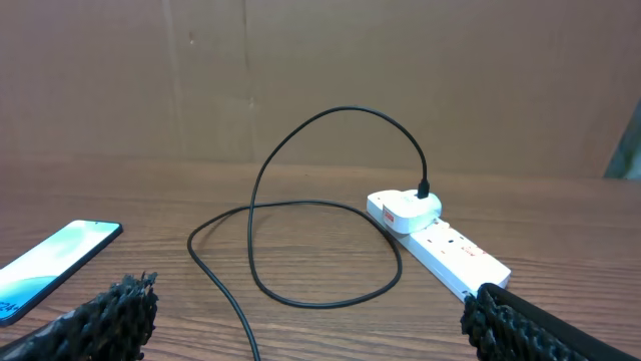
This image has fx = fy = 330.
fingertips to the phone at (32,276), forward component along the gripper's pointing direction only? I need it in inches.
7.7 in
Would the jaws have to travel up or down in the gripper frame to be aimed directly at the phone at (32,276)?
down
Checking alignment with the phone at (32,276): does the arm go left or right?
left
